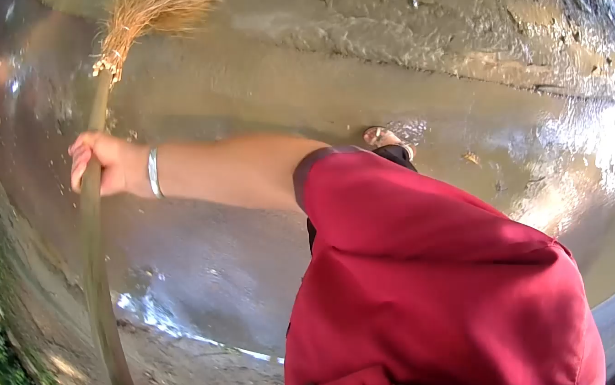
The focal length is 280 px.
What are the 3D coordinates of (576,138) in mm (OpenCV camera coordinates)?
(1717, -346, 1165)

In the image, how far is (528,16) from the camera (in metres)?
0.948

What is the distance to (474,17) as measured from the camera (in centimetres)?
101.4

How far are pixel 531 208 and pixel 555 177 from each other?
0.281 meters

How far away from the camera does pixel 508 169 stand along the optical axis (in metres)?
1.261

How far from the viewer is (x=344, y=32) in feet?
3.675

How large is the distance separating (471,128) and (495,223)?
1289 mm

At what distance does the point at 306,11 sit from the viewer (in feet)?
3.532

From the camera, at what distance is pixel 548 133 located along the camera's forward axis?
1.178 meters

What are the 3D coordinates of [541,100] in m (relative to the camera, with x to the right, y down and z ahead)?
(1.292, -0.522, 1.112)

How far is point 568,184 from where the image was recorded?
127.5cm

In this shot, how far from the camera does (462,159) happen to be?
3.975 ft

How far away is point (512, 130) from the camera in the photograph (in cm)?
119.1

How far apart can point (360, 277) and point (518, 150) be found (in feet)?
4.995

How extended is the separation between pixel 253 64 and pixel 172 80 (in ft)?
1.496

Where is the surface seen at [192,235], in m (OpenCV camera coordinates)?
(-0.680, 0.250, 1.556)

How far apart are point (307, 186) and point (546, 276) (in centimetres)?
21.0
